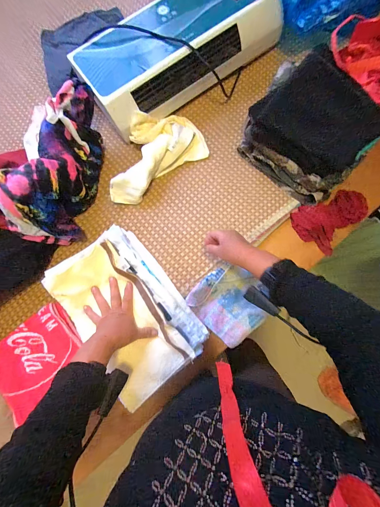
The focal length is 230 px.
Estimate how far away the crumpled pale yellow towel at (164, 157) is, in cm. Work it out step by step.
Edge pixels: (111, 200), (201, 132)
Actual size ≈ 29.4 cm
Size in pixels = √((201 - 111)² + (200 - 132)²) = 113 px
Distance from the camera = focal length × actual size / size in pixels = 230 × 29.4 / 113 = 59.8 cm
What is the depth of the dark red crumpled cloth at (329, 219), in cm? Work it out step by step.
Edge pixels: (352, 190), (304, 241)
Actual size ≈ 18.4 cm
Size in pixels = √((352 - 304)² + (241 - 190)²) = 70 px
Distance from the camera = focal length × actual size / size in pixels = 230 × 18.4 / 70 = 60.5 cm
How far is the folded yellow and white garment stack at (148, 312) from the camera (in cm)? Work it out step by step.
Edge pixels: (85, 247), (173, 376)
Actual size ≈ 34.6 cm
Size in pixels = √((173 - 85)² + (376 - 247)²) = 156 px
Distance from the camera = focal length × actual size / size in pixels = 230 × 34.6 / 156 = 51.0 cm
